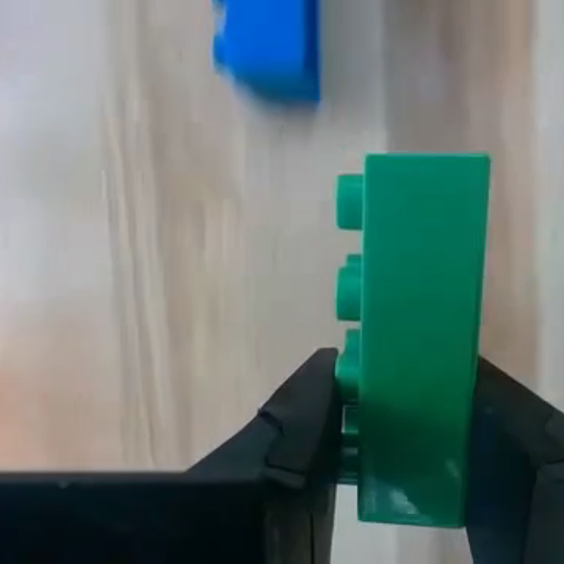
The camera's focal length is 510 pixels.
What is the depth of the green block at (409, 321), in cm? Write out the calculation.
Physical span ≈ 6.0 cm
Opposite edges: (405, 521), (413, 153)
Apparent span = √((413 - 405)² + (521 - 153)²) = 368 px
Distance from the camera = focal length × physical span / apparent span = 510 × 6.0 / 368 = 8.3 cm
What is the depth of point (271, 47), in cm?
12.4
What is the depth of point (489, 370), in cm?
9.3
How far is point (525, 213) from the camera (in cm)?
15.5
